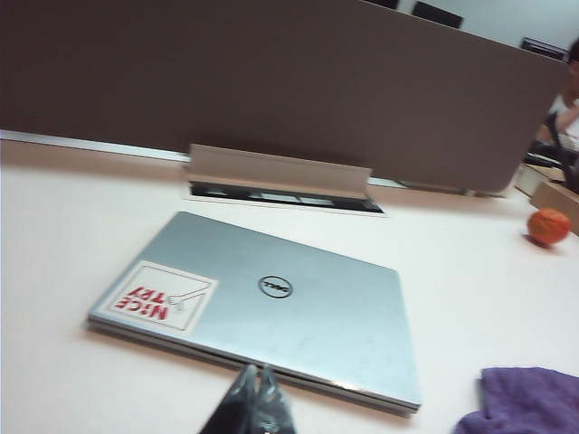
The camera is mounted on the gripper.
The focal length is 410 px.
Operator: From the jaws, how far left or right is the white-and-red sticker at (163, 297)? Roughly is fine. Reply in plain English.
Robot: Roughly 132 mm to the left for the white-and-red sticker at (163, 297).
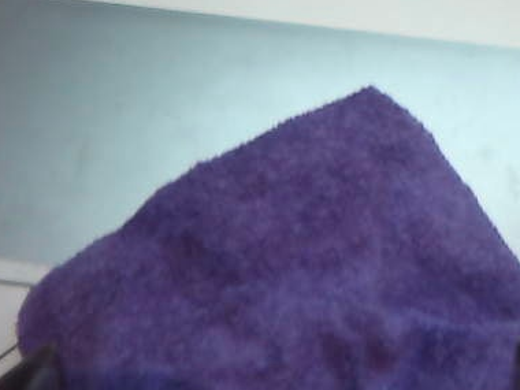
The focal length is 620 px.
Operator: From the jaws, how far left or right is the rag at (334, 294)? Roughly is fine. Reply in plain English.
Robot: Roughly 5 mm to the right for the rag at (334, 294).
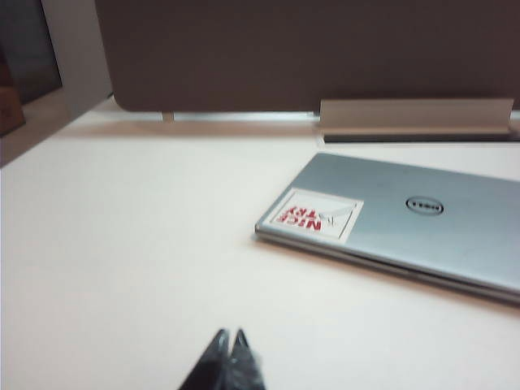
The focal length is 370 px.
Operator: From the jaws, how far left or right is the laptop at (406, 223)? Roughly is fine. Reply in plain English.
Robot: Roughly 156 mm to the right for the laptop at (406, 223).
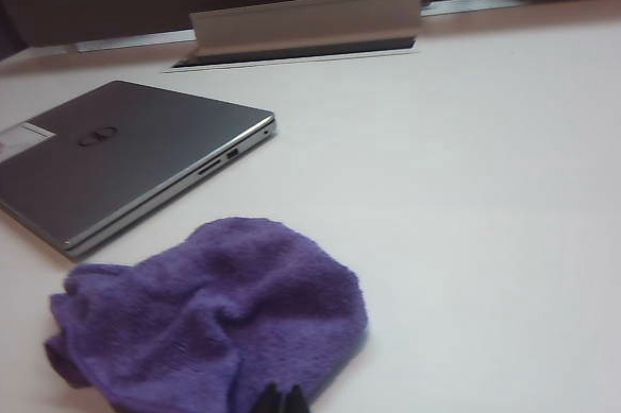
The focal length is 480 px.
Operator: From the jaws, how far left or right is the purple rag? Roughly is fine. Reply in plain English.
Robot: Roughly 52 mm to the left for the purple rag.
